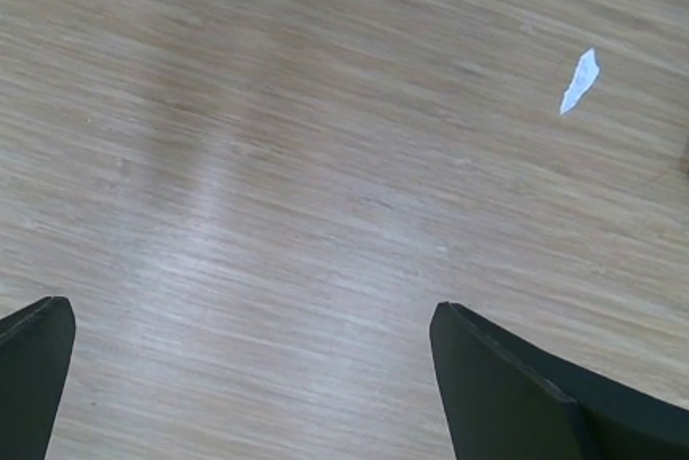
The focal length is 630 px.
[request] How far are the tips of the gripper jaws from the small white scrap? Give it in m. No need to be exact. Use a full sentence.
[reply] The small white scrap sits 0.21 m from the gripper's fingertips.
